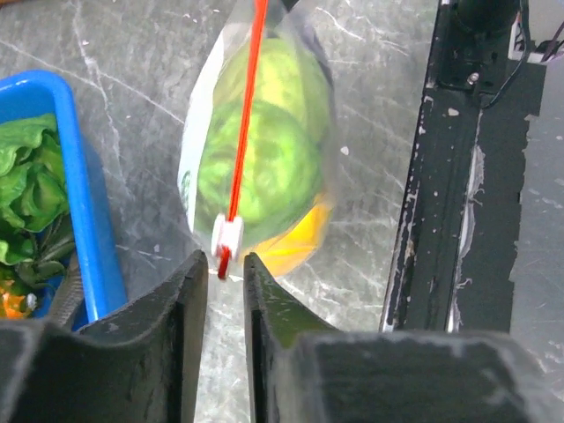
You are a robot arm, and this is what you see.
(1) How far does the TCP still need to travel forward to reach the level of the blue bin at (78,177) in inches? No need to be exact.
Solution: approximately 6 in
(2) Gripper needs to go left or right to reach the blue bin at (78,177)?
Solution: left
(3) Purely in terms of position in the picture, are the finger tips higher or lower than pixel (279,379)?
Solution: higher
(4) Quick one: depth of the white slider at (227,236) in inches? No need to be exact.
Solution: approximately 6 in
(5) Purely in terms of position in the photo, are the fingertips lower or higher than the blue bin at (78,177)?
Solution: lower
